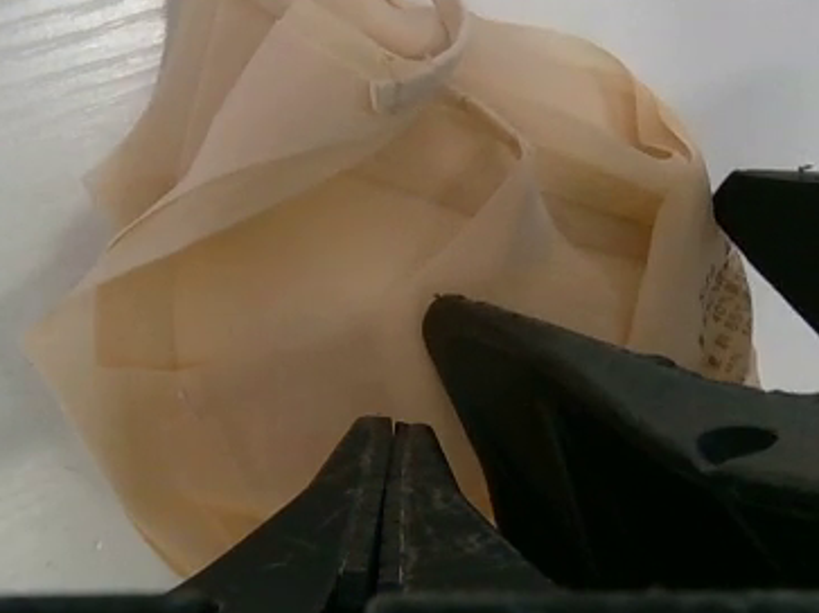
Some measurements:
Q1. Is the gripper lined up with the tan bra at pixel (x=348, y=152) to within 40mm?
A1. Yes.

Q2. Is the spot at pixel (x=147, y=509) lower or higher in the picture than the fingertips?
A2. Lower.

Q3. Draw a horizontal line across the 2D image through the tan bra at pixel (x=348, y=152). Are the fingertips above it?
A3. No.

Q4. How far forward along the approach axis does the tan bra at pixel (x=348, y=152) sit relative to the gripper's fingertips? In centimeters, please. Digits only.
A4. 4.8

